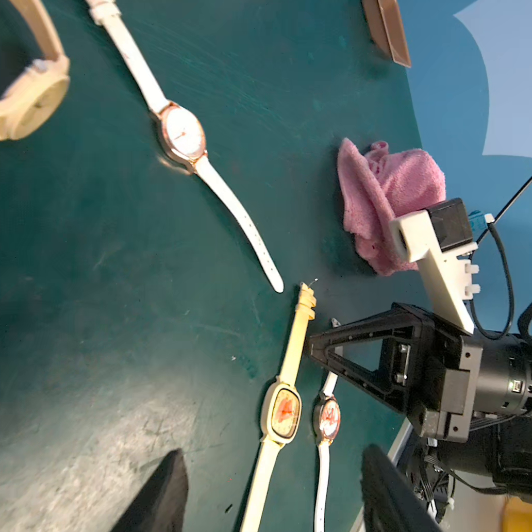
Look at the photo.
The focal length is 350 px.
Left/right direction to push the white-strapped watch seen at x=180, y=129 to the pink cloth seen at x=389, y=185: right.
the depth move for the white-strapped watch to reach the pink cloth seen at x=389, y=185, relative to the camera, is farther
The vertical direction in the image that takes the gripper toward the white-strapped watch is up.
